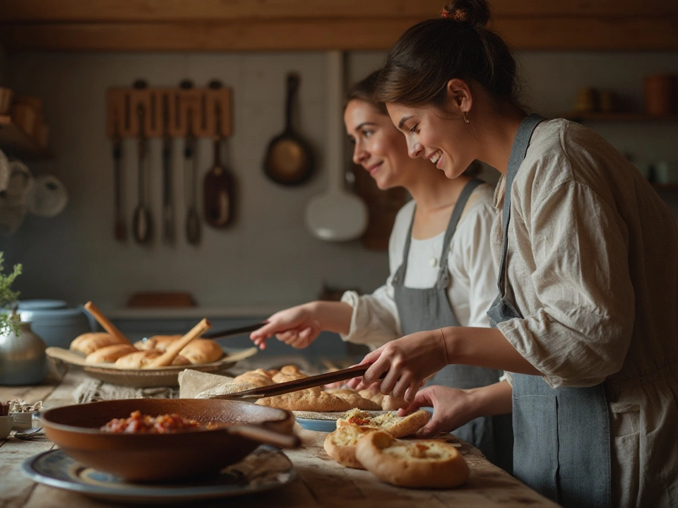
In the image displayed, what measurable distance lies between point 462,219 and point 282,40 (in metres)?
2.87

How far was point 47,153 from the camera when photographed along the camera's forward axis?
15.0 feet

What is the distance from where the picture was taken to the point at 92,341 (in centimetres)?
223

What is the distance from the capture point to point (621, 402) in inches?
52.4

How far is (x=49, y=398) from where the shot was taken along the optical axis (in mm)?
1951

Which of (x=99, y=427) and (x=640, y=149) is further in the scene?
(x=640, y=149)

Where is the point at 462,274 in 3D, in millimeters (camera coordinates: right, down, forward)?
(355, 60, 2156)

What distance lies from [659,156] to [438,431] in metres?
4.13

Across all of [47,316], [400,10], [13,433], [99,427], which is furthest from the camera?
[400,10]

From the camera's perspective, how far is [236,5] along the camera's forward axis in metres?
4.33

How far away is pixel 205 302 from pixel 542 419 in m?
3.61

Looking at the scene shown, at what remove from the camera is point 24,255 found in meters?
4.65

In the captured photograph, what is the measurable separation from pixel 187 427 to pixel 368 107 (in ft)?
5.21

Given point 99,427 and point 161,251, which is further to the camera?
point 161,251

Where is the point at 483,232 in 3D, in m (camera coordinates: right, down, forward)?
(0.40, -0.06, 2.09)

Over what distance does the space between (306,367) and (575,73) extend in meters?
3.38

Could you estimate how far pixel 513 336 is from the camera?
122 centimetres

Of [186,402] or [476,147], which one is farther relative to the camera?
[476,147]

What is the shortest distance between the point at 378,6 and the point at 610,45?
1.56 metres

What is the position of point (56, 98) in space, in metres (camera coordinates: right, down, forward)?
(-1.79, -0.99, 4.71)

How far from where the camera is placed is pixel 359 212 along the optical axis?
4781mm

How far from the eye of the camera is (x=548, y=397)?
1425 millimetres

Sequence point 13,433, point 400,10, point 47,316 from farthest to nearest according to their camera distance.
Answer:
point 400,10 > point 47,316 > point 13,433
